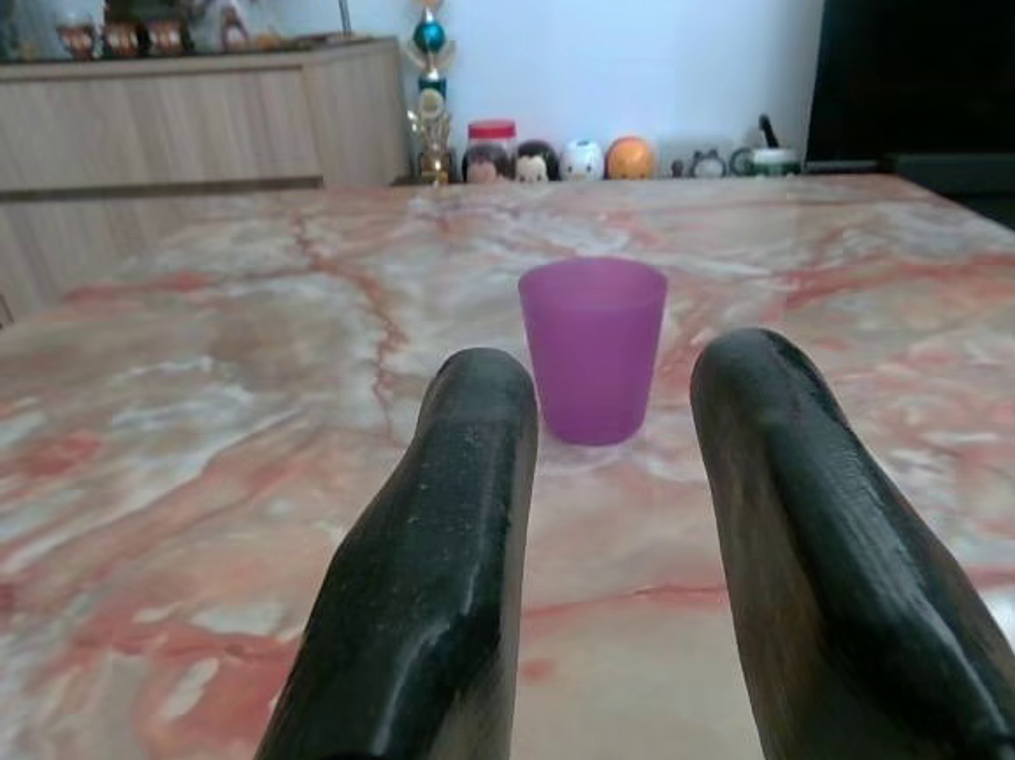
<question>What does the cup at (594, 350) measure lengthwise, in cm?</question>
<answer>9.7 cm</answer>
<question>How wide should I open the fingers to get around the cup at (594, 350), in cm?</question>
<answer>6.3 cm</answer>
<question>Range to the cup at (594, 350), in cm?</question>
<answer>33.4 cm</answer>
